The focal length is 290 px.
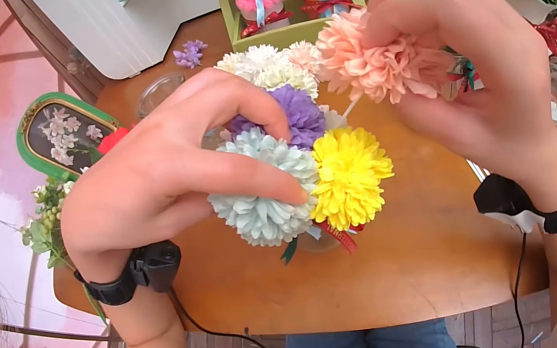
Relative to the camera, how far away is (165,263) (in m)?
0.20

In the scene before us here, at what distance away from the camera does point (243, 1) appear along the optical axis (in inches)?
13.68

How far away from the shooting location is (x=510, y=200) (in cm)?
15.9

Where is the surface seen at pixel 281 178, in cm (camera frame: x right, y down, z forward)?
(0.2, 0.2, 14.6)

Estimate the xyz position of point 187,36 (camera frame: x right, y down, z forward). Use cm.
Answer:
(-26.0, -39.6, 71.1)

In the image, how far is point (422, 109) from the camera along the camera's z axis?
116 mm

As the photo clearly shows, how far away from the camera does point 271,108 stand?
0.15 meters

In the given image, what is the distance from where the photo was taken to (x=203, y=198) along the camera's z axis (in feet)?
0.53

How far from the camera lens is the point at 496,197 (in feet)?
0.56

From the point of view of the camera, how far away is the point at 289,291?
305 millimetres

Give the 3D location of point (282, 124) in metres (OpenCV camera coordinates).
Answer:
(0.002, -0.028, 0.159)

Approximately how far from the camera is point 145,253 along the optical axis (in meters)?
0.20
